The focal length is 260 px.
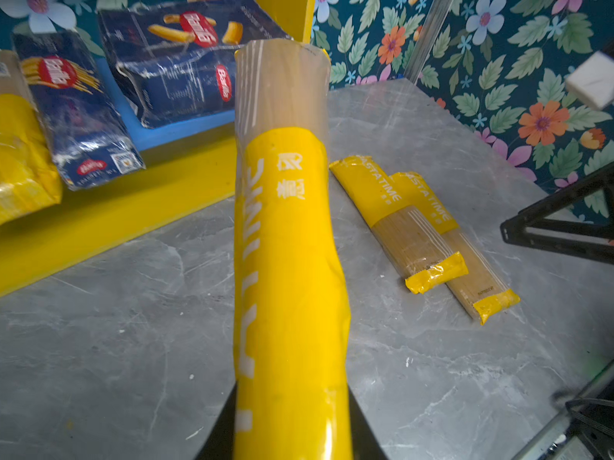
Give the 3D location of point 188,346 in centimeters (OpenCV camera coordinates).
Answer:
(-14.6, 13.4, 30.7)

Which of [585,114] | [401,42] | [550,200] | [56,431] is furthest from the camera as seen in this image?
[401,42]

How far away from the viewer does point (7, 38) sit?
1.234 ft

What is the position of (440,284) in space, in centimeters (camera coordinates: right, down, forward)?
(20.5, 7.9, 41.0)

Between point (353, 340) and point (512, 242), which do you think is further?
point (353, 340)

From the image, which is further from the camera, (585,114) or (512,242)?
(585,114)

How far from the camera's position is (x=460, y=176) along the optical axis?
565 mm

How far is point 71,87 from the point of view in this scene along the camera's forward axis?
250mm

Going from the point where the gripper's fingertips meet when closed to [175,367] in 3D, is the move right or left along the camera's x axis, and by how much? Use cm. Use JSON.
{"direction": "left", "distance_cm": 15.0}

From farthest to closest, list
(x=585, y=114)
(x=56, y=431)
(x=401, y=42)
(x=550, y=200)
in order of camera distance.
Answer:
(x=401, y=42) → (x=585, y=114) → (x=56, y=431) → (x=550, y=200)

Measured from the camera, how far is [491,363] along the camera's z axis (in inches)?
13.95

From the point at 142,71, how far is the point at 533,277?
611 mm

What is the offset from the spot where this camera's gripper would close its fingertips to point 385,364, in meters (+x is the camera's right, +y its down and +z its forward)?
(0.105, 0.109, 0.239)

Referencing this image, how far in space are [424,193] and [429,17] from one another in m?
0.543

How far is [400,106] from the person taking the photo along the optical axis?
69.7 centimetres

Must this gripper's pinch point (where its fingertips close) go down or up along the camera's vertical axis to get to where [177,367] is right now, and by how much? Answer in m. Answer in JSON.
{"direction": "down", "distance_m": 0.100}

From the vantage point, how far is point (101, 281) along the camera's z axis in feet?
1.092

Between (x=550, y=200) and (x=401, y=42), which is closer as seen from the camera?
(x=550, y=200)

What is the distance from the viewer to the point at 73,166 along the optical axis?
0.216m

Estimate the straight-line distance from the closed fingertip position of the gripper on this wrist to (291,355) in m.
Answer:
0.050

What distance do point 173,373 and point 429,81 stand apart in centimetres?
92.6

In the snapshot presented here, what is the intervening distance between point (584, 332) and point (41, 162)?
69.5cm

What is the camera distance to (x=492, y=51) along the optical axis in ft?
2.108

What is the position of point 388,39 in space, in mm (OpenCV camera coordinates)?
(216, -480, 712)

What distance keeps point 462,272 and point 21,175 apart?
505mm

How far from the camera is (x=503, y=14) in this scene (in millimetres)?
605

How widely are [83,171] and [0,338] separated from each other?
0.774 ft
